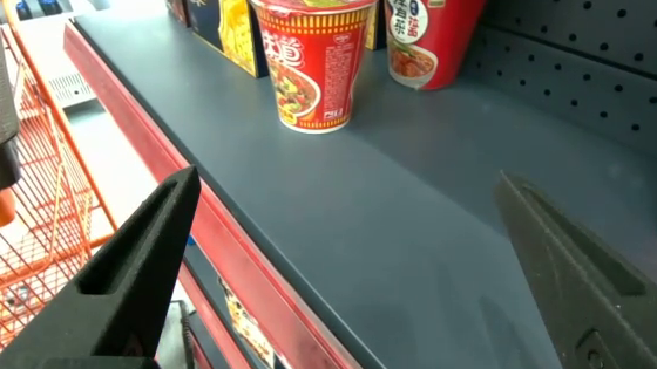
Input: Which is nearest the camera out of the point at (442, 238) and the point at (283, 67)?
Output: the point at (442, 238)
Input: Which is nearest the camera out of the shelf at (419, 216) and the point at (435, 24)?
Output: the shelf at (419, 216)
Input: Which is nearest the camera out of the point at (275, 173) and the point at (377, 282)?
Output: the point at (377, 282)
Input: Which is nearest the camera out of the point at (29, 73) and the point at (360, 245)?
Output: the point at (360, 245)
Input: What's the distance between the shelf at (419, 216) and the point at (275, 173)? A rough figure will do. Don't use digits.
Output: twelve centimetres
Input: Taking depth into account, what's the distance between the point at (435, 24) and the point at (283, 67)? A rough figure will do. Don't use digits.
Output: fifteen centimetres
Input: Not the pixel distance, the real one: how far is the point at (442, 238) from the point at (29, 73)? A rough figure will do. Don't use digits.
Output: seventy-four centimetres
